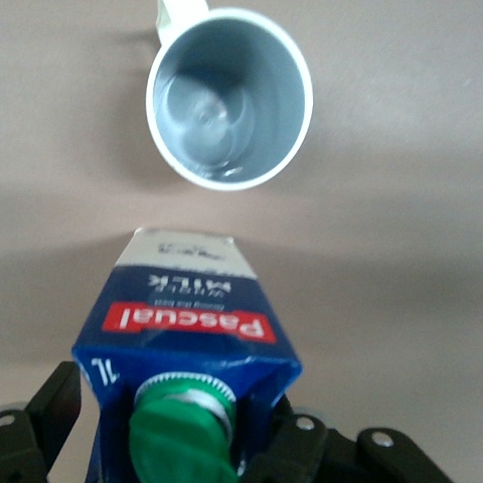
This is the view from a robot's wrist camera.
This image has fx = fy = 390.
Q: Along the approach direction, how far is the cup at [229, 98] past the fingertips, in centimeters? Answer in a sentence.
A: Projected onto the approach axis, the distance from the fingertips to the cup at [229, 98] comes to 12.2 cm.
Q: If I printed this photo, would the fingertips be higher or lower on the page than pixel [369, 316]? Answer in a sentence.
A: In the photo, the fingertips appear lower than pixel [369, 316].
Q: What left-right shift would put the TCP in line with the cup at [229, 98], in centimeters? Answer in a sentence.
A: To be in line with the cup at [229, 98], the fingertips should slide 3.7 cm to the right.
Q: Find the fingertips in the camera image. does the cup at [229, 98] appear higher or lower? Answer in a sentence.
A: The cup at [229, 98] is higher in the camera image.
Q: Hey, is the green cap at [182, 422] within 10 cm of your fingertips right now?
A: yep
